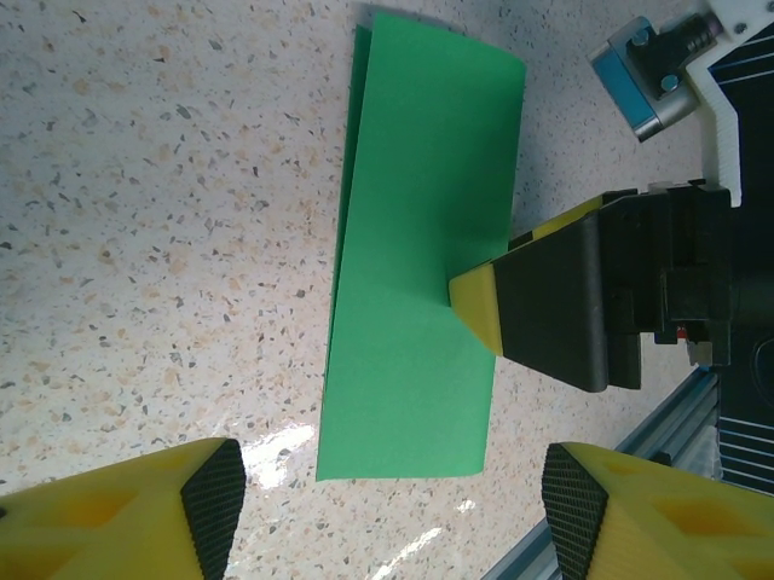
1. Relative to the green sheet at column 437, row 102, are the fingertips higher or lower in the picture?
lower
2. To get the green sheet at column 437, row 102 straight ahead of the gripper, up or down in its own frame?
up
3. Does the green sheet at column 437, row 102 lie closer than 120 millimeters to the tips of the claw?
no
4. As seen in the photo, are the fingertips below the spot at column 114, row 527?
no
